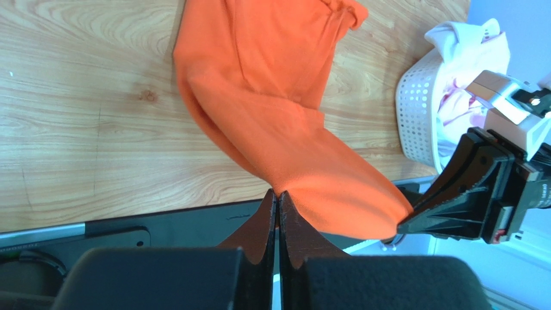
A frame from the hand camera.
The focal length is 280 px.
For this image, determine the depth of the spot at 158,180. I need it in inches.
Around 11.1 in.
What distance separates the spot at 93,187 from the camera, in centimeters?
Looks like 24.7 cm.
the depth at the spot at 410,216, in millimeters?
Approximately 292 mm.
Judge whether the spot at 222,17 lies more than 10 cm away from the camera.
yes
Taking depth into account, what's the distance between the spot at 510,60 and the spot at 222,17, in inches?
Just about 30.7 in.
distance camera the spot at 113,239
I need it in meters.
The camera is 0.254 m from the spot at 113,239.
